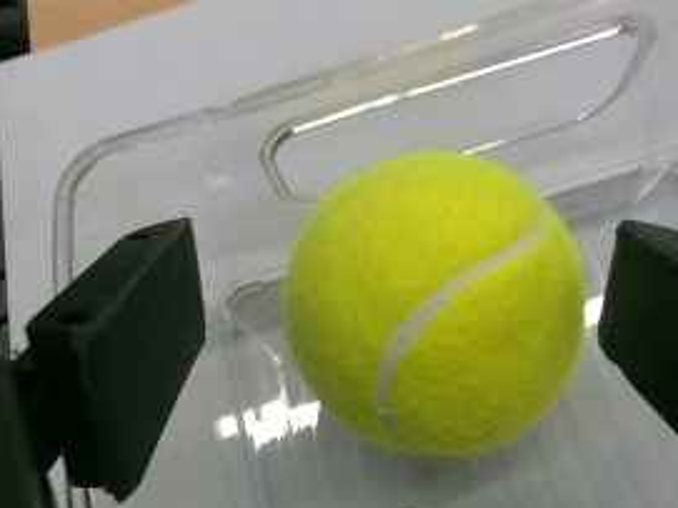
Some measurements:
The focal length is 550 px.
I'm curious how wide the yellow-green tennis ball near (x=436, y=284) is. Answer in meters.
0.057m
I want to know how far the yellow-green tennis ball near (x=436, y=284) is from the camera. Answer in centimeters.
9.8cm
